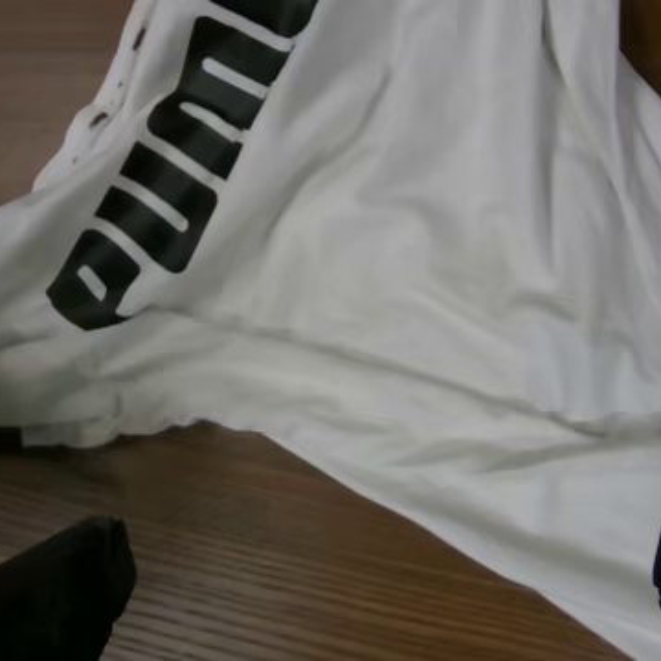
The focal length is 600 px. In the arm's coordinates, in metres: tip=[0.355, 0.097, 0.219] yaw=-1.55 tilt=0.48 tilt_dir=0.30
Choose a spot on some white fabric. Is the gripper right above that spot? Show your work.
White fabric: at (491, 303)
Spot straight below the gripper: (454, 407)
Offset right in the image ≈ 0.020 m
Offset up in the image ≈ 0.057 m
Image right, in the arm's axes = (cos(yaw), sin(yaw)) = (cos(-1.55), sin(-1.55)) = (0.021, -1.000)
Image up, in the arm's axes = (-sin(yaw), cos(yaw)) = (1.000, 0.021)
Move = offset right × image right + offset up × image up = 0.020 × (0.021, -1.000) + 0.057 × (1.000, 0.021) = (0.057, -0.019) m
Goal = tip + move = (0.355, 0.097) + (0.057, -0.019) = (0.412, 0.078) m
Length of the move = √(0.057² + (-0.019)²) = 0.060 m
Lined up (within 0.02 m)? 0.060 ≥ 0.02, so no
